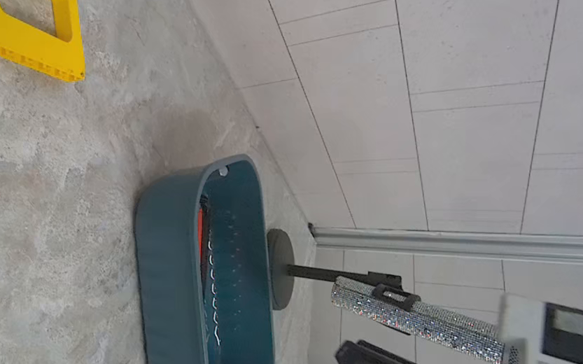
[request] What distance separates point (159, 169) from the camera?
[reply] Approximately 16.7 in.
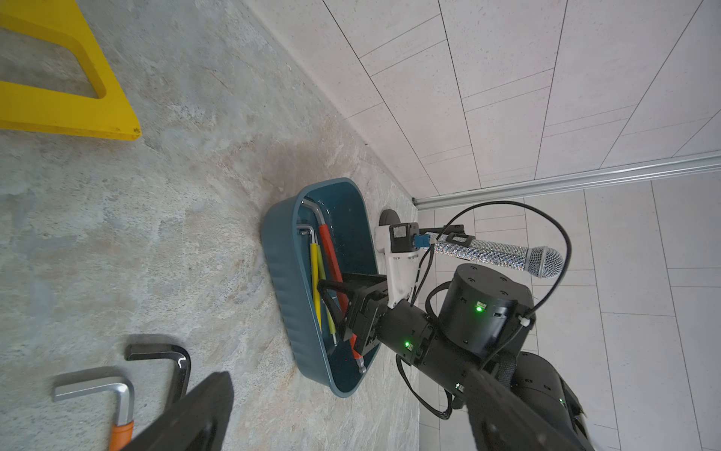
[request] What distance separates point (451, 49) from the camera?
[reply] Approximately 13.9 in.
